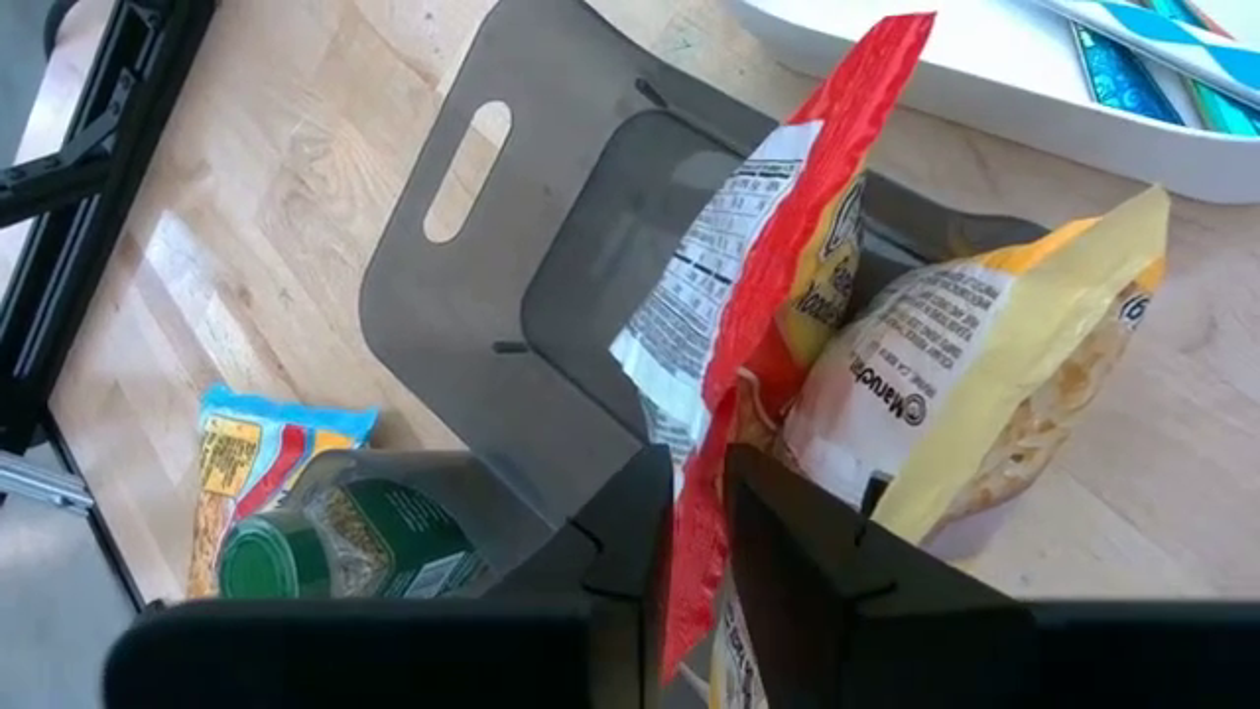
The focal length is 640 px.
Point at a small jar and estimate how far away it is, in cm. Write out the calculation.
Position in the image: (369, 542)
Opposite edges: (227, 538), (465, 538)
Size in pixels = 465 - 227 = 238 px
True size ≈ 8.5 cm
Depth = focal length × true size / size in pixels = 640 × 8.5 / 238 = 22.9 cm
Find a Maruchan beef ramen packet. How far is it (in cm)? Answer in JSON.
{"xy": [719, 343], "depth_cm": 11.2}
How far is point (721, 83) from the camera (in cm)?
25.5
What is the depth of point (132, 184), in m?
0.455
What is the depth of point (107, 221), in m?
0.461
